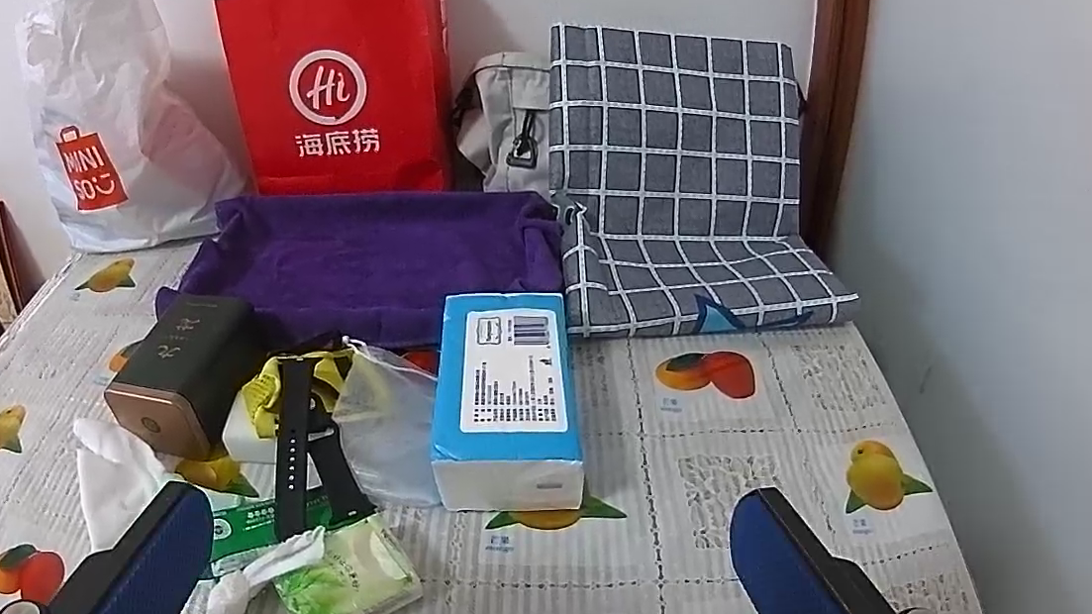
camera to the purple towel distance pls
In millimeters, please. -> around 599mm
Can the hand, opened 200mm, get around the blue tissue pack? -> yes
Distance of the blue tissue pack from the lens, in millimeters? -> around 357mm
